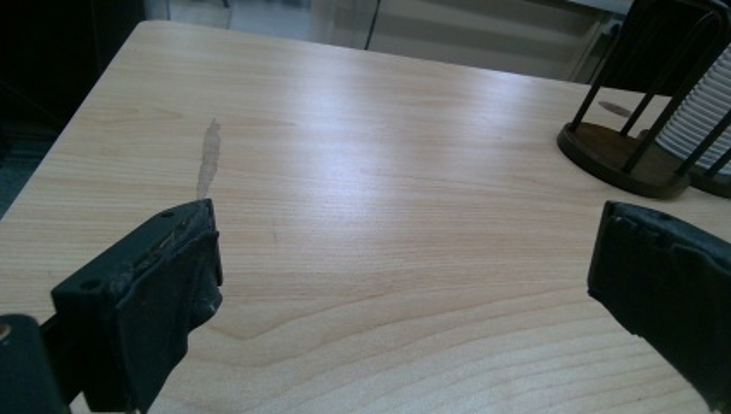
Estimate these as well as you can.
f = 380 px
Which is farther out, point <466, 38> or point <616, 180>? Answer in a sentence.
I'd go with point <466, 38>.
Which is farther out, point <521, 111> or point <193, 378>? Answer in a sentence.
I'd go with point <521, 111>.
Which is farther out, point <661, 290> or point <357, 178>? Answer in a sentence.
I'd go with point <357, 178>.
